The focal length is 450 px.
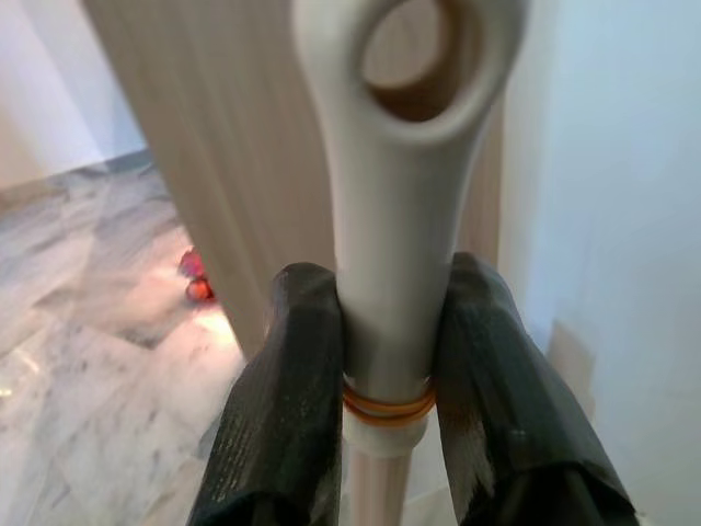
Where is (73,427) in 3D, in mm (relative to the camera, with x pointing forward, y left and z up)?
(1035, 649, -387)

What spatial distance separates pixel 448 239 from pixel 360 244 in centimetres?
1.4

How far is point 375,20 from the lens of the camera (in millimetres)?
68

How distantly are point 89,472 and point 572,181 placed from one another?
105.4cm

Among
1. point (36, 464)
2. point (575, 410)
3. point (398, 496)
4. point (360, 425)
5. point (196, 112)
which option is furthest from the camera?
point (36, 464)

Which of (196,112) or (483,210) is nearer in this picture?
(196,112)

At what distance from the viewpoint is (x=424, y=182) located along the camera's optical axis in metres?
0.063

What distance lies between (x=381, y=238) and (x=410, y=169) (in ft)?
0.040

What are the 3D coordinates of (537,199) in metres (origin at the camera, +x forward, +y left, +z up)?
(0.610, -0.248, 0.083)

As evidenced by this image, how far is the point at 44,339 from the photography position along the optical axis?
4.340ft

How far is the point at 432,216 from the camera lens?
0.220ft

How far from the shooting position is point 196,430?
0.973 meters

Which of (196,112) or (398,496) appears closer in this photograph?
(398,496)

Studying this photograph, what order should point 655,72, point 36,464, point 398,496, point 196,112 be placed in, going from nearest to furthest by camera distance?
point 398,496 → point 655,72 → point 196,112 → point 36,464

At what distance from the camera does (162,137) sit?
0.486 meters

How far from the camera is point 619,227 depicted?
47.9cm

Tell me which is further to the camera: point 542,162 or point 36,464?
point 36,464

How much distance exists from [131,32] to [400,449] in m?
0.465

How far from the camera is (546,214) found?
0.599 meters

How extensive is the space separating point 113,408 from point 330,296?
1.189 meters

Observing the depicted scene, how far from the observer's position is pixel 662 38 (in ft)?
1.200

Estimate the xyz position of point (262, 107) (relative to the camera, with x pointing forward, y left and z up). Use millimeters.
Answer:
(503, 103, 171)

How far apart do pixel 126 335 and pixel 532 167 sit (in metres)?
1.160
